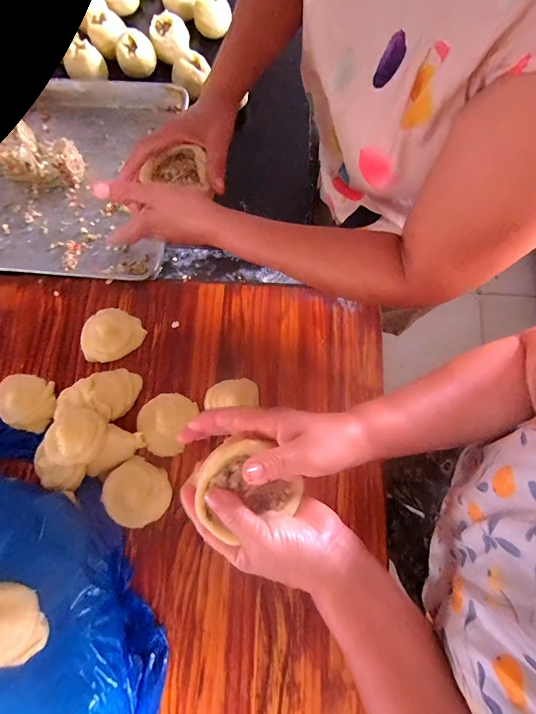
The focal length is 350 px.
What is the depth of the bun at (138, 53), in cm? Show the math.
Endpoints: (135, 28), (135, 78)
Actual size ≈ 10.2 cm
Size in the image = 78 - 28 = 50 px
Depth = focal length * actual size / size in the image = 350 * 10.2 / 50 = 71.4 cm
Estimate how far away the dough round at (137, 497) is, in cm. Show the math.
Endpoints: (136, 455), (136, 528)
Actual size ≈ 10.2 cm
Size in the image = 528 - 455 = 73 px
Depth = focal length * actual size / size in the image = 350 * 10.2 / 73 = 48.9 cm
